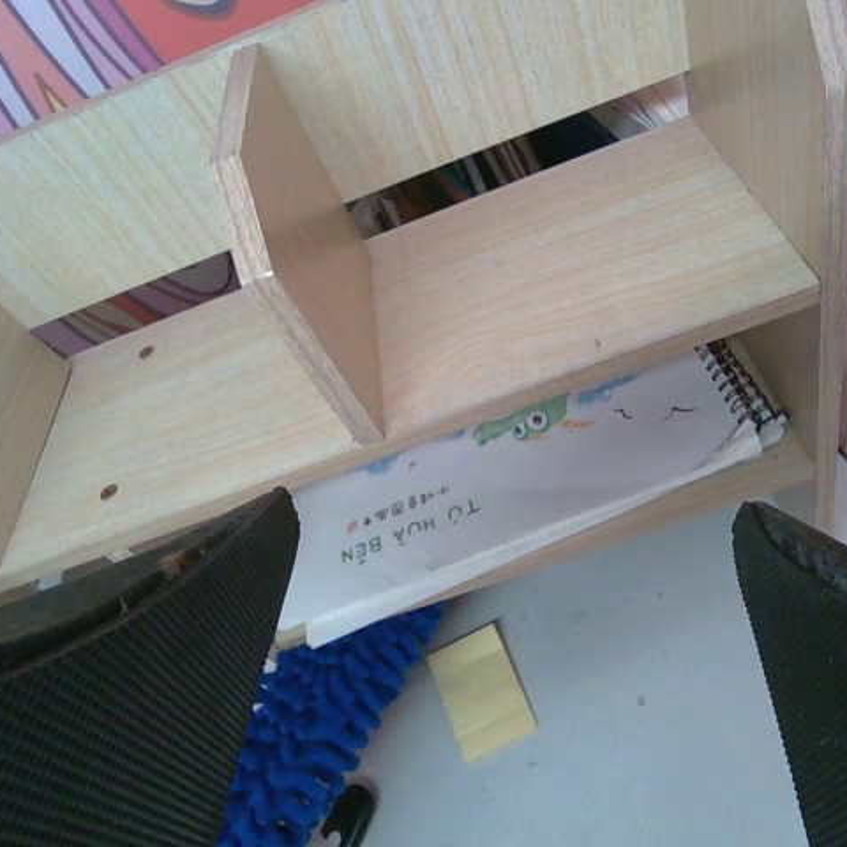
Question: Report the longest visible dimension of the yellow sticky note.
Options: 7.6 cm | 11.0 cm
Answer: 7.6 cm

Question: Could you tell me how far apart the yellow sticky note located at <479, 687> and the spiral-bound notebook located at <420, 521> really are?
Options: 31.7 cm | 9.8 cm | 21.4 cm | 14.5 cm
Answer: 14.5 cm

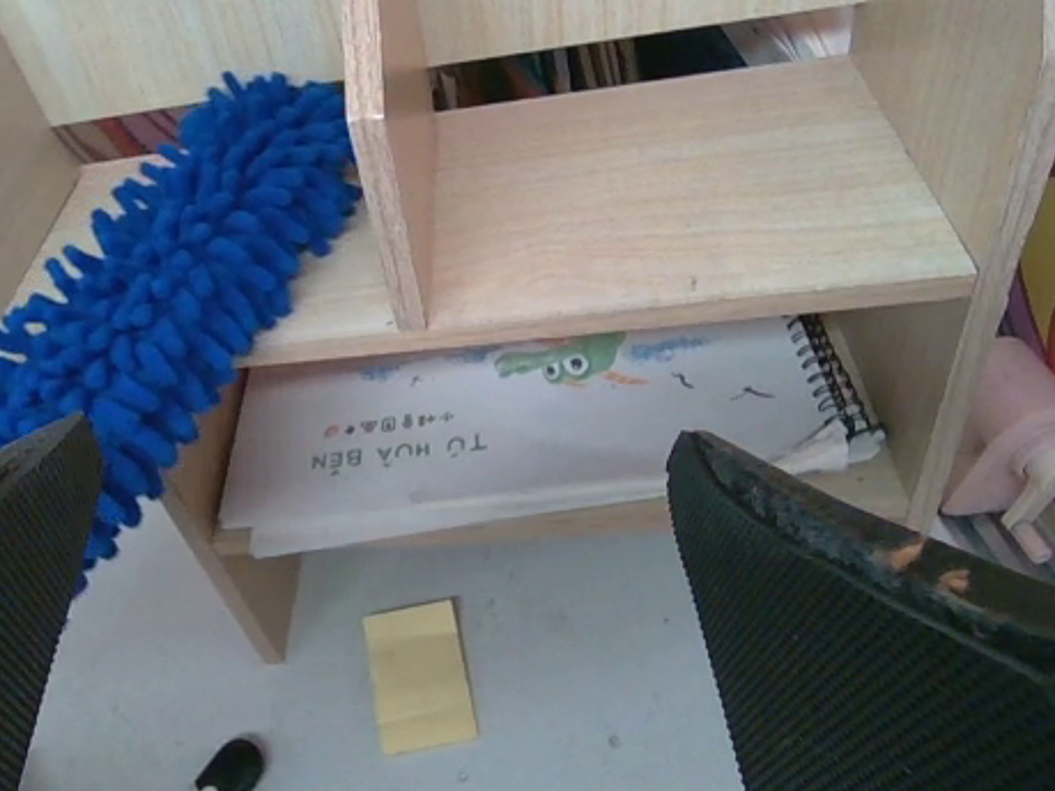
Question: Could you tell me how far apart the yellow sticky note located at <419, 667> and the bookshelf located at <858, 189> really are?
Options: 69.5 cm | 7.1 cm | 32.4 cm | 15.1 cm
Answer: 32.4 cm

